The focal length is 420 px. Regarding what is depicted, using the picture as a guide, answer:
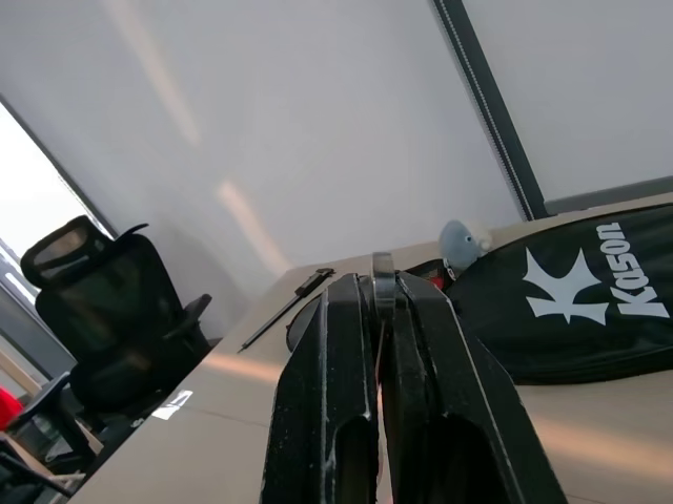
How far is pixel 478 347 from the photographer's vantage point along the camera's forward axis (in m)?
0.07

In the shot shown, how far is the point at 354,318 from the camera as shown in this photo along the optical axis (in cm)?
7.3

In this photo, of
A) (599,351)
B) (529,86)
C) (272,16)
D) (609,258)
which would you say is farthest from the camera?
(272,16)

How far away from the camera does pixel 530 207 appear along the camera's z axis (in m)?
0.77

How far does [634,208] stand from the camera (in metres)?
0.46

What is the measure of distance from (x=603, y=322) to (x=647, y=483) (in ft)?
0.41

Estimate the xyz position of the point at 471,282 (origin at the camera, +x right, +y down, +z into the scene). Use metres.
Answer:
(0.169, 0.036, 0.504)

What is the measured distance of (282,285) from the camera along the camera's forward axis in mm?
937

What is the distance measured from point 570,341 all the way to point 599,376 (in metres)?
0.04

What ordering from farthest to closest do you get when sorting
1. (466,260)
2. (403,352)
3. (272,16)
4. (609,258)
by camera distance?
1. (272,16)
2. (466,260)
3. (609,258)
4. (403,352)

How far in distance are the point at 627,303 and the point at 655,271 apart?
0.04 meters

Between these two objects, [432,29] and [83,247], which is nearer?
[432,29]

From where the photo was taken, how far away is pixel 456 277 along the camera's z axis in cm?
54.8

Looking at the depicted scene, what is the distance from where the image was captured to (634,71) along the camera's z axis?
593mm

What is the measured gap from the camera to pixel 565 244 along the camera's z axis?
18.34 inches

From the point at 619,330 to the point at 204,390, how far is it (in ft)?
2.05

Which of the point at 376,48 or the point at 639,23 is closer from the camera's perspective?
the point at 639,23

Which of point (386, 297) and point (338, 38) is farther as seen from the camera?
point (338, 38)

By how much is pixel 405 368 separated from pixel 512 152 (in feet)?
2.57

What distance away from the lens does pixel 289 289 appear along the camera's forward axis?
2.915ft

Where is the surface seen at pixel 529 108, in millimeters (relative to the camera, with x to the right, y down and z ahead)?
(337, -248, 704)

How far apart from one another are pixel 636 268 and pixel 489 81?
0.47 meters

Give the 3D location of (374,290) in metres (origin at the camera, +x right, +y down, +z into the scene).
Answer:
(0.008, 0.007, 0.078)
